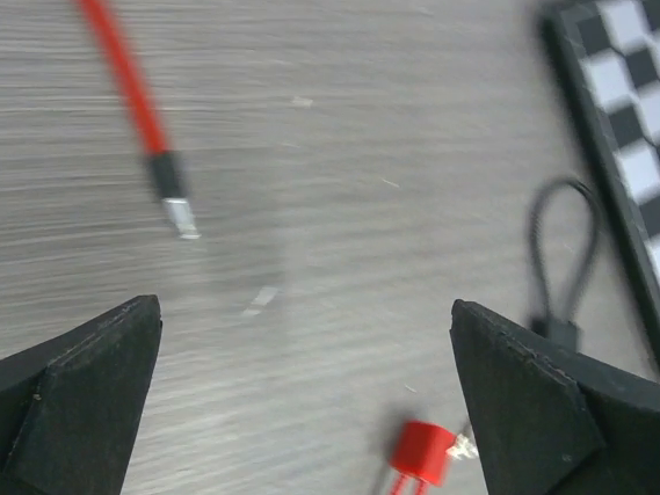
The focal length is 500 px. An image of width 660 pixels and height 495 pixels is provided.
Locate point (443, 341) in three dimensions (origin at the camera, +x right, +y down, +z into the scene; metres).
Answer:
(0.075, 0.062, 0.333)

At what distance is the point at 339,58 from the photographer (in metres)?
0.318

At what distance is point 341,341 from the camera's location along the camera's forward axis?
30.7cm

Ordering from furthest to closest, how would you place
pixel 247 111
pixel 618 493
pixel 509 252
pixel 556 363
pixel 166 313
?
1. pixel 509 252
2. pixel 247 111
3. pixel 166 313
4. pixel 556 363
5. pixel 618 493

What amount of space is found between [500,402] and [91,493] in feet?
0.299

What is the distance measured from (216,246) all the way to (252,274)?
26mm

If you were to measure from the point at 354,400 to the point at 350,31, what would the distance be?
23.3 cm

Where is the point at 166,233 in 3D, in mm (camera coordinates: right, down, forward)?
(-91, -8, 275)

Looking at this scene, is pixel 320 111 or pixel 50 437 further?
pixel 320 111

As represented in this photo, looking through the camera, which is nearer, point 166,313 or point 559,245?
point 166,313

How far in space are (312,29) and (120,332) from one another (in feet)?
0.829

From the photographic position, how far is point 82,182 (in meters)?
0.261

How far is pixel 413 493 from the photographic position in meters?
0.319

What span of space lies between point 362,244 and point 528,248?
12.9 cm

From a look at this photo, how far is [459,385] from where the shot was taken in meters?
0.335

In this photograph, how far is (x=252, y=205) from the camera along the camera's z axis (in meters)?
0.292

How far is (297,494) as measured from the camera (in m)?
0.293

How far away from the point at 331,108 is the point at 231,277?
0.401 ft

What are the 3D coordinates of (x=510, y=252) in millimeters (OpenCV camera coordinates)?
(127, 3, 356)

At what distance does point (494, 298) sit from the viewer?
0.349 metres

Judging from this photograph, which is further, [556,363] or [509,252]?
[509,252]

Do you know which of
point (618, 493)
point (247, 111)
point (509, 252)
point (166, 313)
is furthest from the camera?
point (509, 252)

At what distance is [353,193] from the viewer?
0.316m
